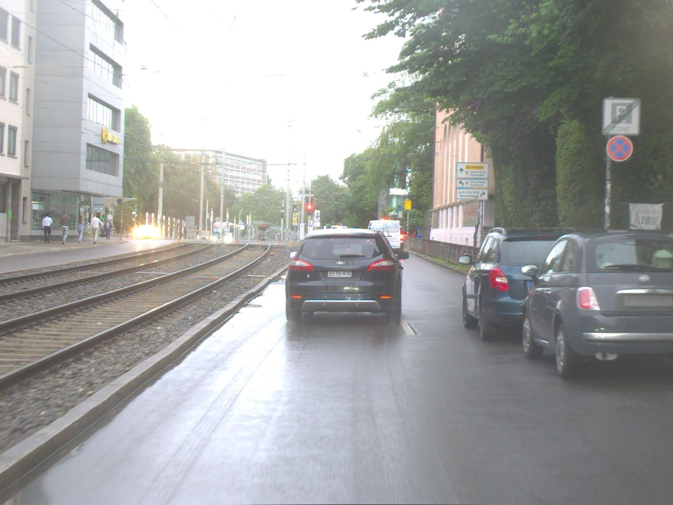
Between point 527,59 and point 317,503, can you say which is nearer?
point 317,503

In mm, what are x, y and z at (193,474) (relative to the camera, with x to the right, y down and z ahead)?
(-875, 1355, 8853)

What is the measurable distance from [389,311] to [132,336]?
5.10m

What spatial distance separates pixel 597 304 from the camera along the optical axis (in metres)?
14.1

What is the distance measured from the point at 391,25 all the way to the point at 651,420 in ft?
81.4

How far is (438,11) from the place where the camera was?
35932 mm

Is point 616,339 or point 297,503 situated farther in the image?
point 616,339

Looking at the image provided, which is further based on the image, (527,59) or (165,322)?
(527,59)

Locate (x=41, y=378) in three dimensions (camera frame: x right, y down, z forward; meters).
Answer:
(-2.78, 1.17, 13.60)

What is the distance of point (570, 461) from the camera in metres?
9.39

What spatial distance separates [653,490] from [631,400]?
5231 millimetres

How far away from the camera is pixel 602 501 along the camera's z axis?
26.4 ft

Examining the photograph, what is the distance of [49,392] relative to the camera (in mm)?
12657

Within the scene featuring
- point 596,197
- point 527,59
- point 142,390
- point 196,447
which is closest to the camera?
point 196,447

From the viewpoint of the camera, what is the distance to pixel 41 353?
1678 centimetres

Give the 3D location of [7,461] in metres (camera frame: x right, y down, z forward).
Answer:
(-1.95, 1.23, 8.55)

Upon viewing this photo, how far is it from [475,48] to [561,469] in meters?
26.6

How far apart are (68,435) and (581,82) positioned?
22.4m

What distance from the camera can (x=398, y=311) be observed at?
72.7 feet

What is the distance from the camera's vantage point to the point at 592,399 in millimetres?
13184

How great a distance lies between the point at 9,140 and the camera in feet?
252

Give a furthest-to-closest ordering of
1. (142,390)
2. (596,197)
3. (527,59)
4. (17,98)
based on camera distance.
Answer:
(17,98) → (596,197) → (527,59) → (142,390)

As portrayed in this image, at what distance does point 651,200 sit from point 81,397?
2213 cm
